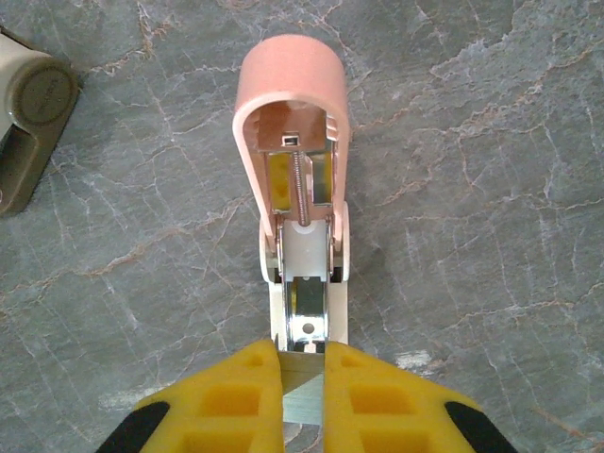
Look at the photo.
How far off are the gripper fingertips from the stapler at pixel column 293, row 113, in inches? Around 2.4 inches to the stapler at pixel column 293, row 113.
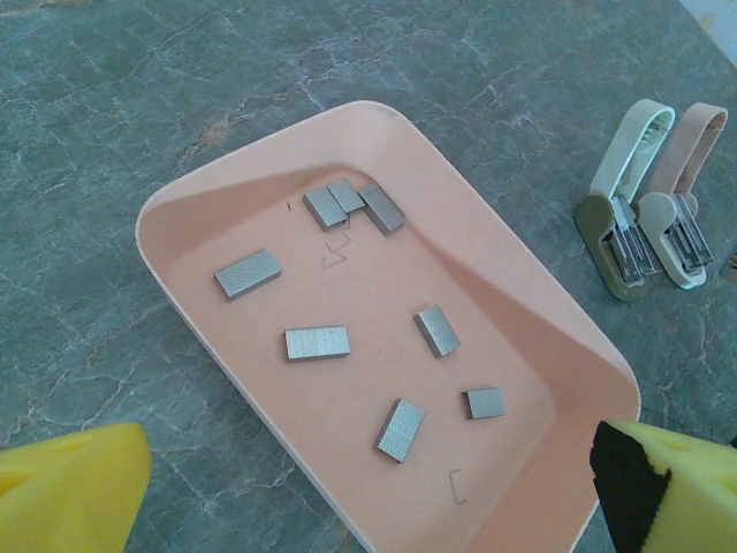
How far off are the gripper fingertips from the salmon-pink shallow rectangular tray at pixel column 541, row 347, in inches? Around 5.8 inches to the salmon-pink shallow rectangular tray at pixel column 541, row 347.
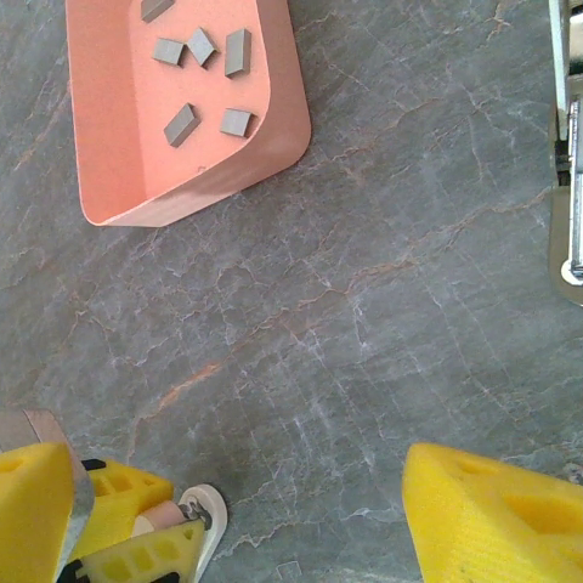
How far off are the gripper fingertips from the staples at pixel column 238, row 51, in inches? Around 8.6 inches to the staples at pixel column 238, row 51.
